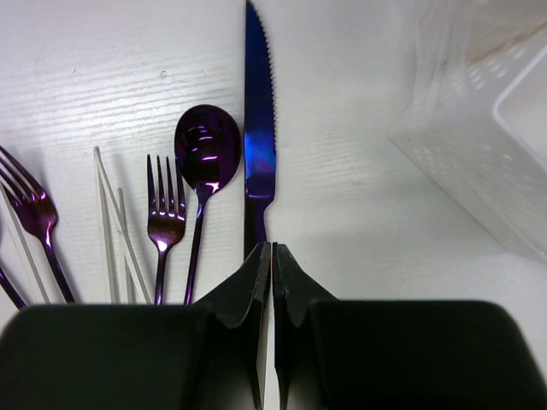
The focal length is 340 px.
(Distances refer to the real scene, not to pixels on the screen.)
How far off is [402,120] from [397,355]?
193 mm

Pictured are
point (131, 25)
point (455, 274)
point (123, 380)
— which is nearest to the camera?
point (123, 380)

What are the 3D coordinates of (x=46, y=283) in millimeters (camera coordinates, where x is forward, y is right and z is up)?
(216, -145, -52)

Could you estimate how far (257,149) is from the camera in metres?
0.205

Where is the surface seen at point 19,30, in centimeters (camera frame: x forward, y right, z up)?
(19.5, -14.7, 10.2)

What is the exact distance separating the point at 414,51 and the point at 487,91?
10.1cm

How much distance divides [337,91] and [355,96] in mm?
12

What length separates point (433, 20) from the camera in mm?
201

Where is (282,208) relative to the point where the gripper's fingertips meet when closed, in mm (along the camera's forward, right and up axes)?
(64, 7, 17)

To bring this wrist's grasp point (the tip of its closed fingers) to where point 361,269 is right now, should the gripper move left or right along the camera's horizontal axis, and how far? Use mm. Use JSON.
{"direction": "right", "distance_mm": 59}

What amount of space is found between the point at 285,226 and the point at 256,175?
3.8 cm

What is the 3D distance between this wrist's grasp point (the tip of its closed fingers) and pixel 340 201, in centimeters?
8.1

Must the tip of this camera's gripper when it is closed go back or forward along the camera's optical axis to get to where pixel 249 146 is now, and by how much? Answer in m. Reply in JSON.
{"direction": "forward", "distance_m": 0.056}

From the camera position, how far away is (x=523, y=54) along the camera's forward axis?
0.371ft

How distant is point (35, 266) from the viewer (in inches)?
8.42

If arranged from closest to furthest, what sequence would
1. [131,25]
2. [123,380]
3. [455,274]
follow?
[123,380] → [131,25] → [455,274]

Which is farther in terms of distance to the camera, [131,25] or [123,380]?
[131,25]

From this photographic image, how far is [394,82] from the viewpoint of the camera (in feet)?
0.671

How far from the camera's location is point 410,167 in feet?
0.697

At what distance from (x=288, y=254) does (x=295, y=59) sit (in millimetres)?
131

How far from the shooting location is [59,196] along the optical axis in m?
0.209

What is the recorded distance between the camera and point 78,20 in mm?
196

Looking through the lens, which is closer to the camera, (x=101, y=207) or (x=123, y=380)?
(x=123, y=380)

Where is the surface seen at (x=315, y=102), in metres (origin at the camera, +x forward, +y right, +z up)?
(0.205, 0.028, 0.061)

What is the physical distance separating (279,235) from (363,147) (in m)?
0.076

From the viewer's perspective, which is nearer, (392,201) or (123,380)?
(123,380)

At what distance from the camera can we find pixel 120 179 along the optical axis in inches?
8.20
